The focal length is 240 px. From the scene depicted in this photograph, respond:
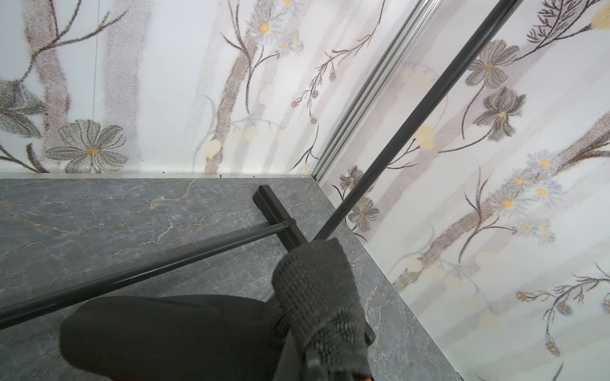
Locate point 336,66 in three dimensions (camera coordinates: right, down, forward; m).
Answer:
(0.080, -0.289, 0.578)

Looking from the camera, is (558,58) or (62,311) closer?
(62,311)

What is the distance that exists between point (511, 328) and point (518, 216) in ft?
0.772

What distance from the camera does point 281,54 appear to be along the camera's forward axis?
0.482 meters

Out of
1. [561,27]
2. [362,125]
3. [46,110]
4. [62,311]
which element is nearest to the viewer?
[62,311]

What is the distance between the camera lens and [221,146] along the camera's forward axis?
1.779 feet

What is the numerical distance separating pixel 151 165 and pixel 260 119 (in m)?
0.239

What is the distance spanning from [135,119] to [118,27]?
0.129m

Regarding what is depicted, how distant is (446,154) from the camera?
0.573 metres

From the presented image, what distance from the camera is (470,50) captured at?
0.262m

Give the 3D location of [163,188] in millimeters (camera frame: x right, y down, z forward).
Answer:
(-263, -3, 450)

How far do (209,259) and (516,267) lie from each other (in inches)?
24.73

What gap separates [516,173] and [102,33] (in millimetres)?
766

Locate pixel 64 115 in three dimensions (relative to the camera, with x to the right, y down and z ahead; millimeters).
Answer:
(-357, -105, 363)

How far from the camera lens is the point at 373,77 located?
66.9 cm

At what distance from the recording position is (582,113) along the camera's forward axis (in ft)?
1.372

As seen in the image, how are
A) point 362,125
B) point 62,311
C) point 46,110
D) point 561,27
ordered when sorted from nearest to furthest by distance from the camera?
point 62,311 → point 46,110 → point 561,27 → point 362,125

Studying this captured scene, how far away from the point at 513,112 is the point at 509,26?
0.172 metres

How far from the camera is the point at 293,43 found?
0.480 m

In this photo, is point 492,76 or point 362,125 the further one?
point 362,125

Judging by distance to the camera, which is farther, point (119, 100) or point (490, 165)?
point (490, 165)

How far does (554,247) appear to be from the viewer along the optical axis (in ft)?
1.491

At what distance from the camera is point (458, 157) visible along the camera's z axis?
0.556 m
